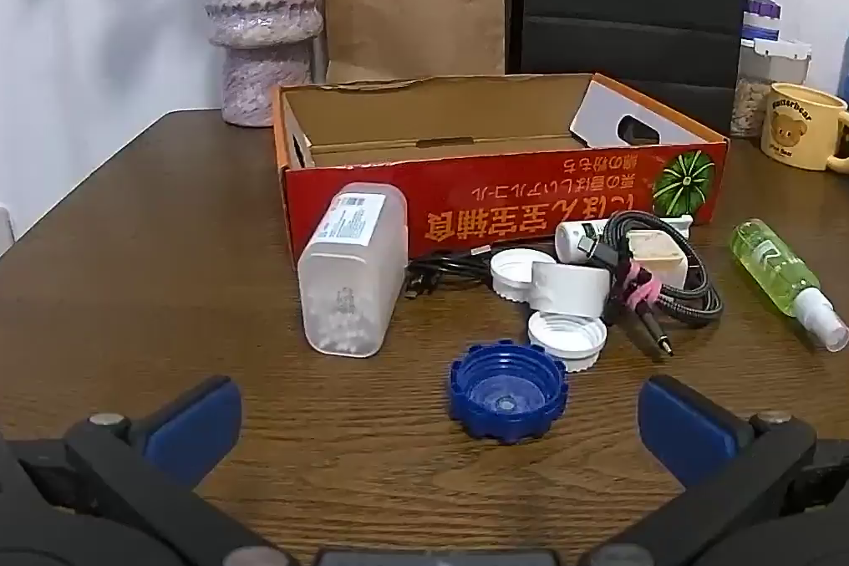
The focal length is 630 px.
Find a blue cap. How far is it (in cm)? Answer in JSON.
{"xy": [507, 391], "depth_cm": 28.1}
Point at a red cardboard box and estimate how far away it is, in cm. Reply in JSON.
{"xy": [493, 172], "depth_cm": 39.8}
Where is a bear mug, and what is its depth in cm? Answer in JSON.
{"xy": [804, 119], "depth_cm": 58.9}
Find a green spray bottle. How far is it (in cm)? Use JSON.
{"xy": [785, 277], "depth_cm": 35.6}
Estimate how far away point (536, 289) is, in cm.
33.4
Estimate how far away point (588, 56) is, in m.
0.643
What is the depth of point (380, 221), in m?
0.323
